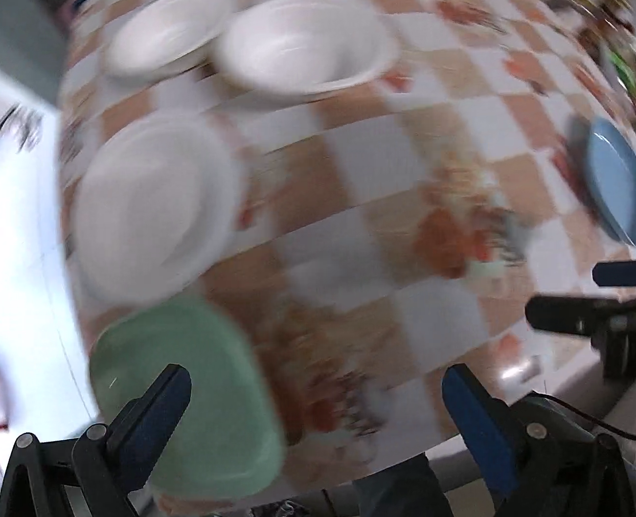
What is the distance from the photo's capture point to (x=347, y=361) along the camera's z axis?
8.16 inches

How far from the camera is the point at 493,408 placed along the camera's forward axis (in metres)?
0.07

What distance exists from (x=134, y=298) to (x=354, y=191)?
17.9 cm

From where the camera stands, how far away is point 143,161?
21.8cm

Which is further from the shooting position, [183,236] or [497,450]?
[183,236]

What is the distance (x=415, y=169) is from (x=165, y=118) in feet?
0.67

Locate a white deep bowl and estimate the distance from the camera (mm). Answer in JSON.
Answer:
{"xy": [304, 46], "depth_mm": 235}

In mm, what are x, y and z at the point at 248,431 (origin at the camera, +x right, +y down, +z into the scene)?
(-48, 117, 179)

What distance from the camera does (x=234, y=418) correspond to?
181 mm

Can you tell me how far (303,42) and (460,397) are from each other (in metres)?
0.30

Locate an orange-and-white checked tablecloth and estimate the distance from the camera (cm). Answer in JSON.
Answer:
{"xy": [373, 153], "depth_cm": 22.3}

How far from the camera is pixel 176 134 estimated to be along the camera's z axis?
0.696 ft

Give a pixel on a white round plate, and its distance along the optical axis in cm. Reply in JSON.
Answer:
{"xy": [152, 212], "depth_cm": 21.8}

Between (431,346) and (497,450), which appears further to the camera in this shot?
(431,346)

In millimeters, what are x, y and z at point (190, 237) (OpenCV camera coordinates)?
(-93, -16, 209)

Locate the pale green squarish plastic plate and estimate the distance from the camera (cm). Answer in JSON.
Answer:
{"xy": [217, 404], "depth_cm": 18.3}

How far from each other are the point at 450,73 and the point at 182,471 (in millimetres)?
411

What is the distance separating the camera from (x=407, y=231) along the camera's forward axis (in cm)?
21.7

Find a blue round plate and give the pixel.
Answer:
(617, 183)

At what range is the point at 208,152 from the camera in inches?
8.18

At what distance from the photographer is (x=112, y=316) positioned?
208 mm
